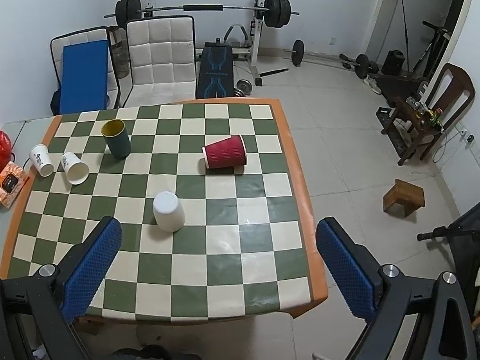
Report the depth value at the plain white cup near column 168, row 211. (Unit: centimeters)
50.3cm

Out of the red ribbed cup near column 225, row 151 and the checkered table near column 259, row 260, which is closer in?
the checkered table

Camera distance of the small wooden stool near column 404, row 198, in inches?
48.3in

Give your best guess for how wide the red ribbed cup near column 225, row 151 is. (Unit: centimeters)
7.8cm

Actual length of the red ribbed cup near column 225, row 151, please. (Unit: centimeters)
11.2cm

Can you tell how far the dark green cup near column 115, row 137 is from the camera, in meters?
0.626m

